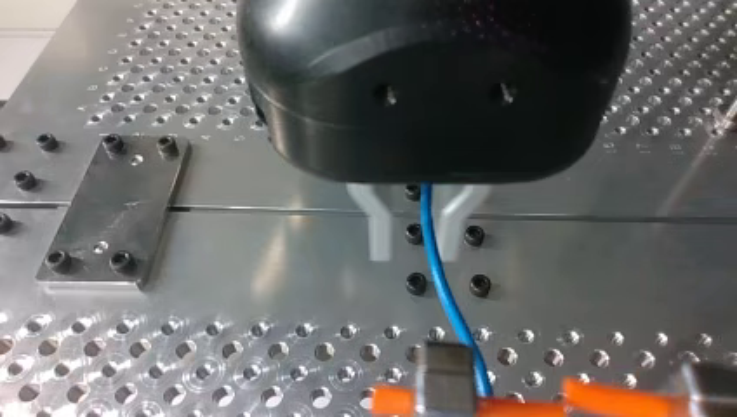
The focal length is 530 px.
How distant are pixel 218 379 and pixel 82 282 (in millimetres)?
83

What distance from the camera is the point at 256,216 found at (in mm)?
278

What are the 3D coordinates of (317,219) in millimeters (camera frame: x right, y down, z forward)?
(-30, -3, 277)

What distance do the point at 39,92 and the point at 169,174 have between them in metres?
0.126

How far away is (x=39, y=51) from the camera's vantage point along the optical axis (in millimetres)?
1499

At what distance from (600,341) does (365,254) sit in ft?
0.377

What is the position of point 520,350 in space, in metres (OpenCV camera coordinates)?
(0.064, 0.055, 0.234)

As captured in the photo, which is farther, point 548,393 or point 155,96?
point 155,96

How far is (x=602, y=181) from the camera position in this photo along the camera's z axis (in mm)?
298

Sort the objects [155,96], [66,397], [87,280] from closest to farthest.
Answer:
[66,397], [87,280], [155,96]

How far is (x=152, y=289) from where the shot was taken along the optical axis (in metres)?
0.250

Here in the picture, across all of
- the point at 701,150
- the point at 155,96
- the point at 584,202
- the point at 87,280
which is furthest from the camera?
the point at 155,96

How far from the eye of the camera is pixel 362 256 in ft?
0.865

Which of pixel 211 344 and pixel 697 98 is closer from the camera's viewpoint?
pixel 211 344

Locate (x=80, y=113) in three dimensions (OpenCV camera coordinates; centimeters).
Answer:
(-18.1, -6.9, 32.7)

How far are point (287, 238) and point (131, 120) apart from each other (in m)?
0.137

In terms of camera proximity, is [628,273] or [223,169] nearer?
[628,273]

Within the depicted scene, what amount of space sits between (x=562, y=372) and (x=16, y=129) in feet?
1.085

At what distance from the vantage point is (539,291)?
9.95 inches

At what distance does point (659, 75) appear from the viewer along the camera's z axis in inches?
14.10

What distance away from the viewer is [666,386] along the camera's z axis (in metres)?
0.225

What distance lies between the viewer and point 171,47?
1.215 feet

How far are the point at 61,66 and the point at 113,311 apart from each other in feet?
0.672
